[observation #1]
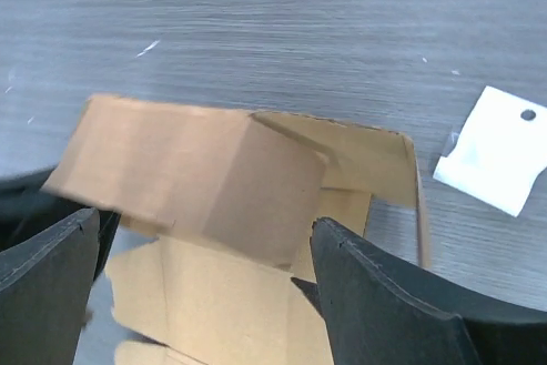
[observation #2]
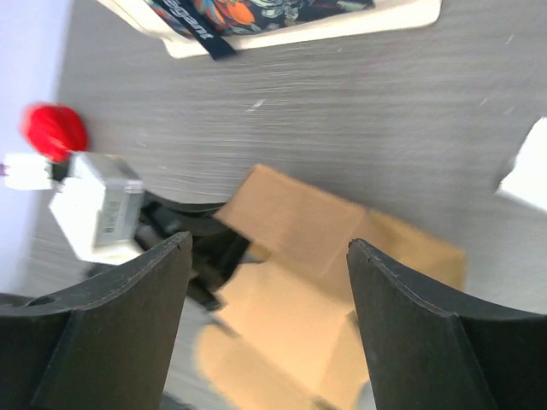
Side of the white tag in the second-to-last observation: right.
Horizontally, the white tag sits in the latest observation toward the left.
